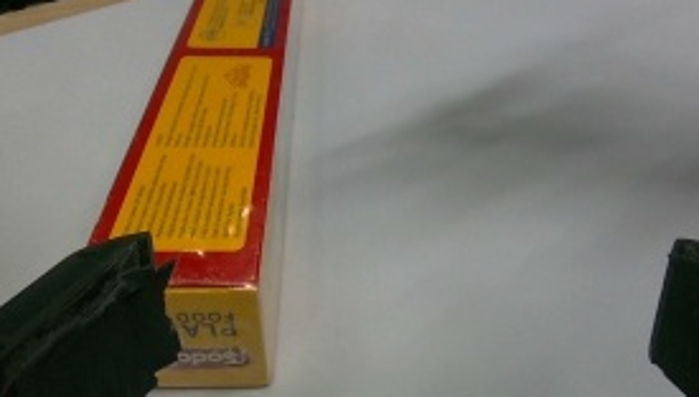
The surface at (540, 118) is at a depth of 0.315 m.
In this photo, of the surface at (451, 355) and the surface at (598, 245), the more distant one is the surface at (598, 245).
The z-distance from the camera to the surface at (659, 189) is 0.266 m.
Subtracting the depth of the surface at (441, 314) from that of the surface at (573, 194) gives 0.053 m.
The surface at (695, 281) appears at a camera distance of 0.079 m.
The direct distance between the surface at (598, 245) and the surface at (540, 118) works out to 0.102 m.
